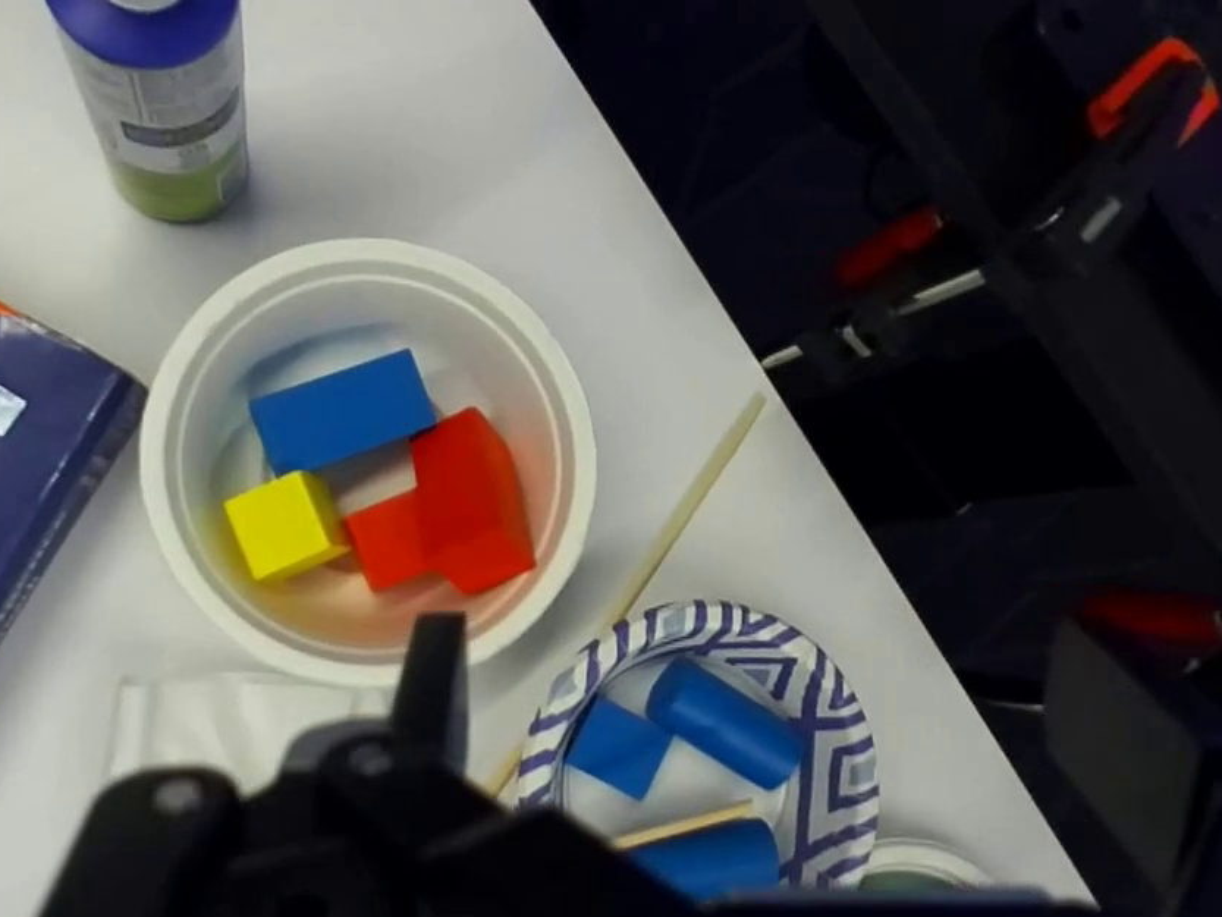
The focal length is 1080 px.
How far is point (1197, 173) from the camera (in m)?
0.35
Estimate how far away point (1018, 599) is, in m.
1.37
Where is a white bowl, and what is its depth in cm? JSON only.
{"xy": [170, 443], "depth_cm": 36.1}
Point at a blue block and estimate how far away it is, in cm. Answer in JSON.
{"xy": [342, 411], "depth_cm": 38.8}
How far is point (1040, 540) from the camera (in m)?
1.38
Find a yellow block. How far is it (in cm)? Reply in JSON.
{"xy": [283, 527], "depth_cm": 37.5}
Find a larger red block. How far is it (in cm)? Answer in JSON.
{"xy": [474, 501], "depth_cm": 38.4}
